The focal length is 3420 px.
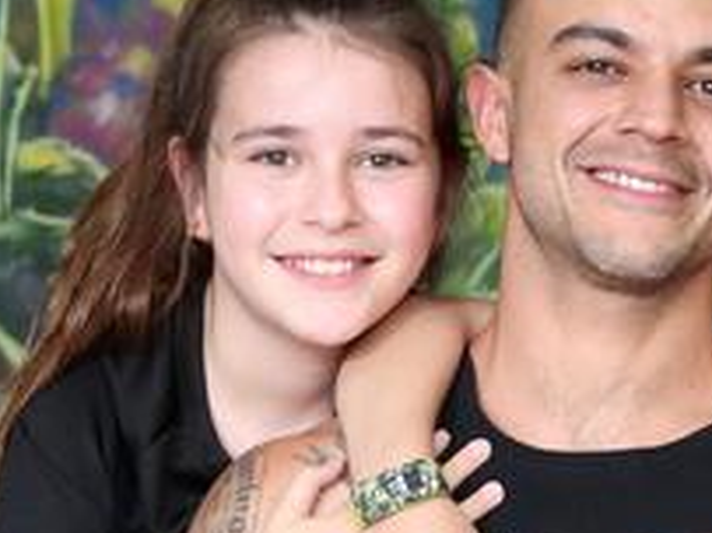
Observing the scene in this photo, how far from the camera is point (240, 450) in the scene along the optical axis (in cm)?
274

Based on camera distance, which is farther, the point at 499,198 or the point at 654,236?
the point at 499,198

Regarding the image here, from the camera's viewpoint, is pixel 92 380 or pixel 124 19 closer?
pixel 92 380

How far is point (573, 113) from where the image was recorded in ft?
8.38

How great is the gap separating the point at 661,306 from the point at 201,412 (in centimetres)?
40

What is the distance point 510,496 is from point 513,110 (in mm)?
307

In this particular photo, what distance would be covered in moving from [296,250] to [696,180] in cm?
32

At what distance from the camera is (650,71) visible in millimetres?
2562

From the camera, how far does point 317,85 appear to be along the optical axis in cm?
268

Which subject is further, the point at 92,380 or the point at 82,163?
the point at 82,163

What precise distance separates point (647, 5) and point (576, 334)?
254mm

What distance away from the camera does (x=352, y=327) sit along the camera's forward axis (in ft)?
8.64

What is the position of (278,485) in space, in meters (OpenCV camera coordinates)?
(-0.06, 0.17, 2.60)

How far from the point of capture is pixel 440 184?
273 centimetres

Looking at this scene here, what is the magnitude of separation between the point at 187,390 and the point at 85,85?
1304 mm

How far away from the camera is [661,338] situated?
8.48 ft

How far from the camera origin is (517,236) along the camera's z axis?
8.64 feet

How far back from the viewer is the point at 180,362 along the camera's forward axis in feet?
9.14

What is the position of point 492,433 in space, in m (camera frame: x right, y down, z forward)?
(0.10, 0.13, 2.58)

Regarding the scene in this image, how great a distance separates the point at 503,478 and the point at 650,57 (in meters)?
0.34

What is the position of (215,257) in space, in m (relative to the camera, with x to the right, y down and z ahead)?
(-0.11, -0.01, 2.78)
